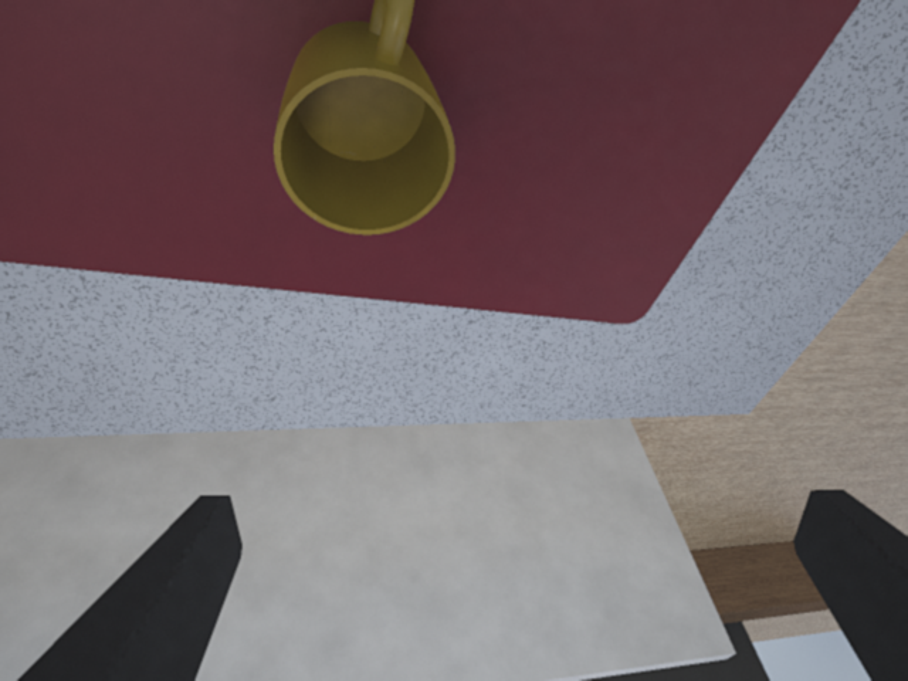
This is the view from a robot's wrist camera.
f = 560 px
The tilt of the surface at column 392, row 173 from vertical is 4°.
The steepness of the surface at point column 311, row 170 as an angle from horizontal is 87°.
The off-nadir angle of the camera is 47°.
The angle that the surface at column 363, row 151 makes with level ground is 0°.
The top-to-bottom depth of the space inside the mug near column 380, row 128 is 59 millimetres.
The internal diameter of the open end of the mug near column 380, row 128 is 70 millimetres.
